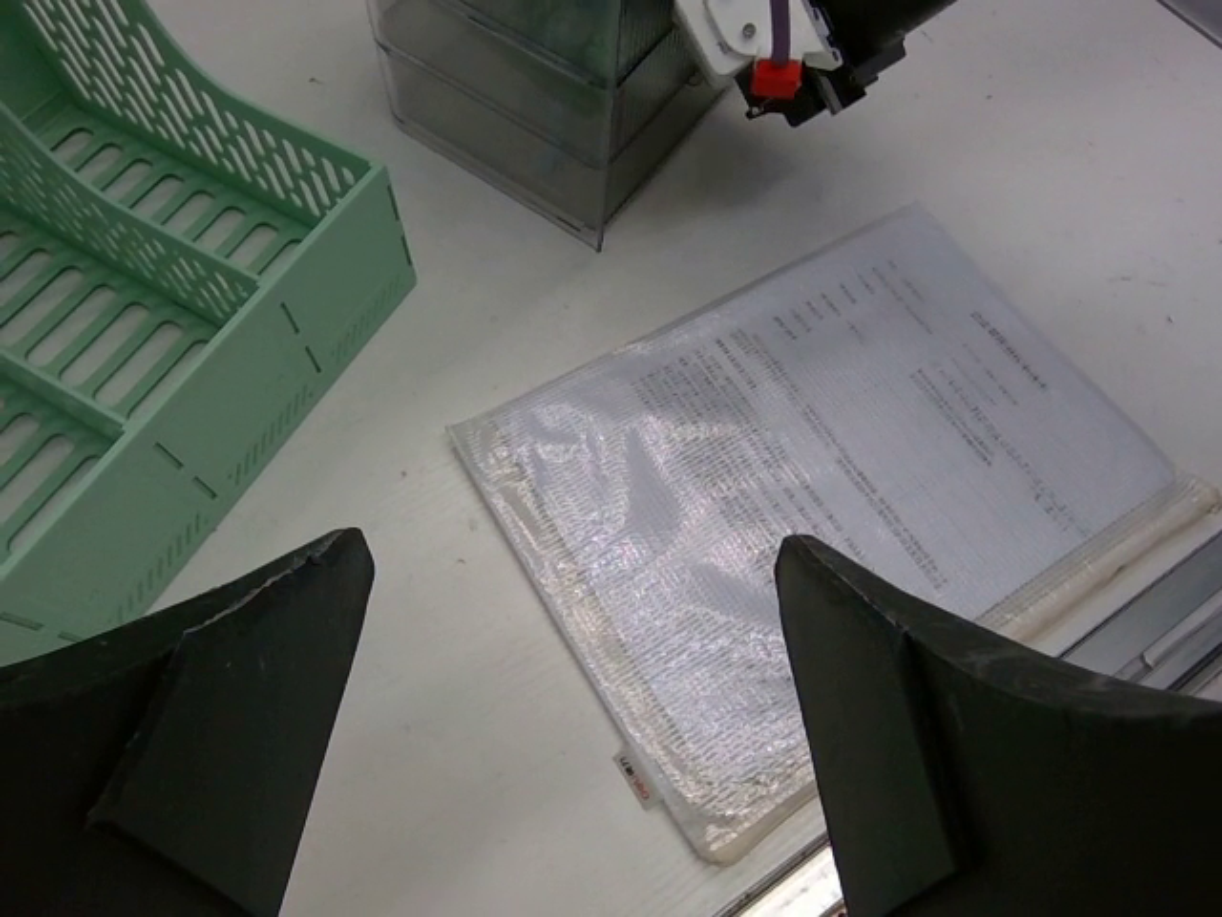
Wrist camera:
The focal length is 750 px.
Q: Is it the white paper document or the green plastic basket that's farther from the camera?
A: the white paper document
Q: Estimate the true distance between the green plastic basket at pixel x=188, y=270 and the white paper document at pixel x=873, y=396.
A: 13.9 inches
